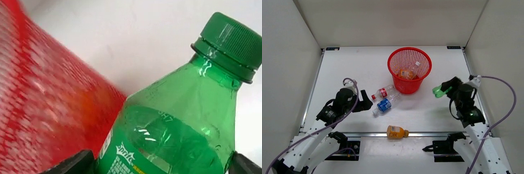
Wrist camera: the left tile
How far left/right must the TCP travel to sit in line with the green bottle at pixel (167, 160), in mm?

4 millimeters right

